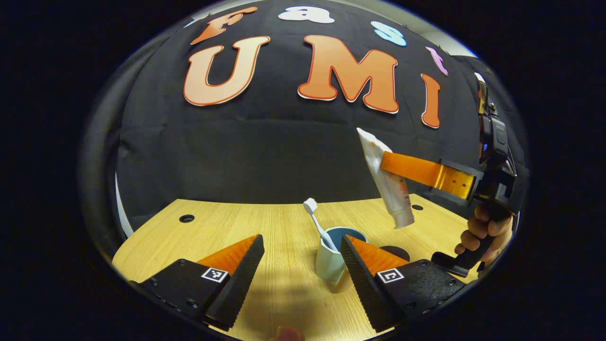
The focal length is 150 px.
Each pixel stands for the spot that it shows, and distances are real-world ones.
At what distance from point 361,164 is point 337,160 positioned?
10.4 centimetres

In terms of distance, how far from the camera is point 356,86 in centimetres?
42.8

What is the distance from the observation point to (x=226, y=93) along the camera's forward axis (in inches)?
15.07

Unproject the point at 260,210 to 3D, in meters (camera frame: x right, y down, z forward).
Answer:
(-0.145, 0.143, 0.499)

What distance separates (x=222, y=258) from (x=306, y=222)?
37.3cm

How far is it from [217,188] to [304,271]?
0.437 meters

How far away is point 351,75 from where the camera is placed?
0.409 m

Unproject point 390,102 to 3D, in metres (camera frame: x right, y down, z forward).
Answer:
(0.350, -0.324, 0.461)

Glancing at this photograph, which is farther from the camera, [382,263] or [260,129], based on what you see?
[260,129]

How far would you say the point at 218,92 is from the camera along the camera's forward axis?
0.376 meters

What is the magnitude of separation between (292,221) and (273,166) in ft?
0.689

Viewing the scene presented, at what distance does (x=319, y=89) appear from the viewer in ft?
1.389

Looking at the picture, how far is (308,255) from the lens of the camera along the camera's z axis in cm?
29.7

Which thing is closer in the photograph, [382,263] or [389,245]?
[382,263]

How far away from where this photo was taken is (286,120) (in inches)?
17.72

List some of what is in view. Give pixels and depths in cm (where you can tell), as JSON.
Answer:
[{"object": "cup", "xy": [332, 258], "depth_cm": 20.0}, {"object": "wooden desktop", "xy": [265, 222], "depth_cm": 42.9}, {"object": "dark coaster", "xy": [396, 252], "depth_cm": 27.1}, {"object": "toothbrush", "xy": [317, 223]}, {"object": "desk", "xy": [227, 222], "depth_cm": 40.0}]

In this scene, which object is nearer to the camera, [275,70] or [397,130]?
[275,70]

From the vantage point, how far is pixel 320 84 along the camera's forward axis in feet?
1.364
